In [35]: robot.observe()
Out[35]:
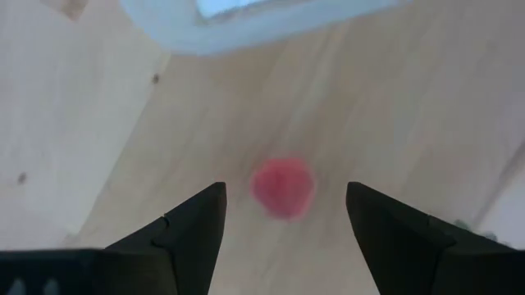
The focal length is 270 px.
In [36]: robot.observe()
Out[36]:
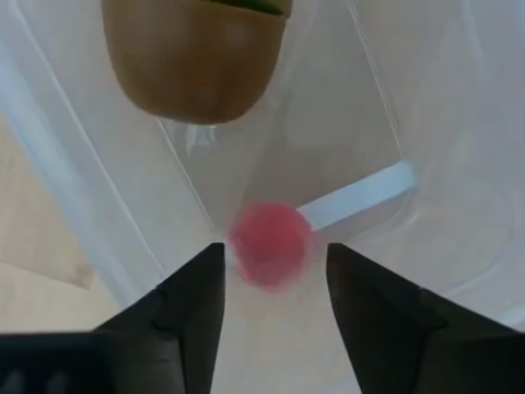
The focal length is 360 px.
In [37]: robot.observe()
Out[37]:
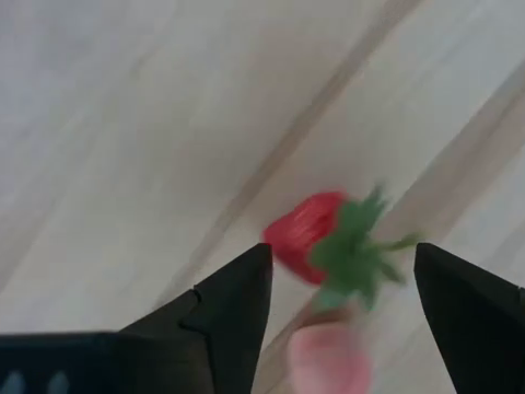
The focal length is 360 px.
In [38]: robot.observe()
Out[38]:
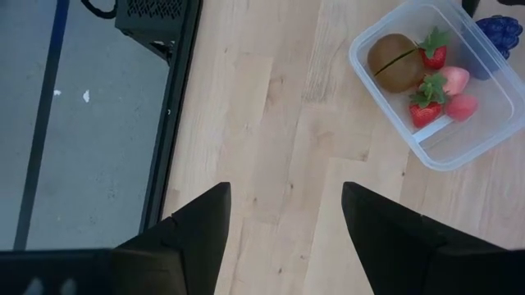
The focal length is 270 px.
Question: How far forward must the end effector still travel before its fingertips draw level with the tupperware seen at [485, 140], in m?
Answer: 0.158 m

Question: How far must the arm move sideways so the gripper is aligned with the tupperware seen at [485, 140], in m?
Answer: Right: 0.213 m

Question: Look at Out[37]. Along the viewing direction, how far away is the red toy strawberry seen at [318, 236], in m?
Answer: 0.124 m

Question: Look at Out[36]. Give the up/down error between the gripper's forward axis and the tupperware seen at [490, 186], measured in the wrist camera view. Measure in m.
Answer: Up: 0.012 m

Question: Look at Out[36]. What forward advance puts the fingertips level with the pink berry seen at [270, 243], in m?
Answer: 0.031 m

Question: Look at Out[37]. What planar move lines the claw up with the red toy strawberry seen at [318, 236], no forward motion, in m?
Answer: Left: 0.009 m / up: 0.001 m

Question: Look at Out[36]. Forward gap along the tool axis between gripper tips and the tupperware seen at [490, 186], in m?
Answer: 0.040 m

